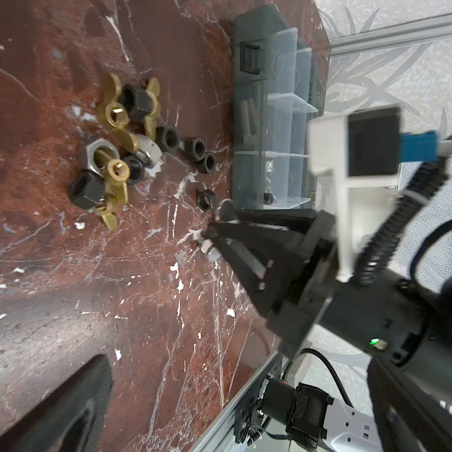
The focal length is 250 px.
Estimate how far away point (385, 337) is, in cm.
15.5
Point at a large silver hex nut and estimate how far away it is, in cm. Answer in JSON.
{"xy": [98, 151], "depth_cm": 17.4}
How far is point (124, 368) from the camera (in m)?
0.23
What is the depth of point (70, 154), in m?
0.17
